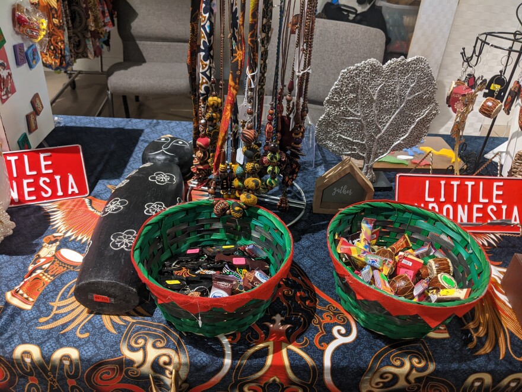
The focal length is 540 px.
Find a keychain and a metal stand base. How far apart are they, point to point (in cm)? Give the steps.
Keychain: at (492, 101), depth ≈ 105.9 cm
Metal stand base: at (266, 198), depth ≈ 114.2 cm
Gap in the image plane ≈ 47.8 cm
Depth gap = 114.2 − 105.9 = 8.3 cm
Straight-line distance = √(gap in the image plane² + depth gap²) = √(47.8² + 8.3²) = 48.5 cm
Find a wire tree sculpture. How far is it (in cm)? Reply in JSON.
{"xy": [379, 110], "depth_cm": 107.9}
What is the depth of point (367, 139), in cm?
111.6
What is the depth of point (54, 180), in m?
1.114
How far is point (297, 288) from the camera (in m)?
0.964
